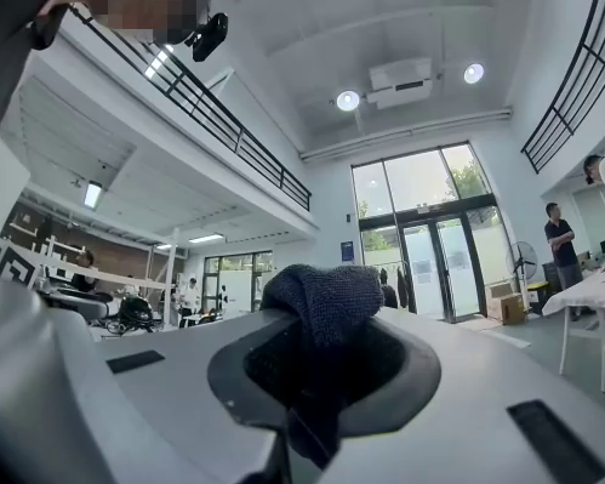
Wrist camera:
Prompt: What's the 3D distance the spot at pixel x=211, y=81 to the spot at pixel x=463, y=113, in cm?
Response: 670.3 centimeters or so.

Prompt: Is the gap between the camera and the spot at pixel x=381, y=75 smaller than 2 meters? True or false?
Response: false

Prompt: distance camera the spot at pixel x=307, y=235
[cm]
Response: The depth is 439.7 centimeters.

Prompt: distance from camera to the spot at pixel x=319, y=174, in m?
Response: I'd estimate 5.149 meters.

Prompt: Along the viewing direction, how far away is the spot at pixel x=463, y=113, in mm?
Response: Its depth is about 3023 millimeters.

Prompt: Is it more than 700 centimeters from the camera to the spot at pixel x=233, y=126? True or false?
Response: false

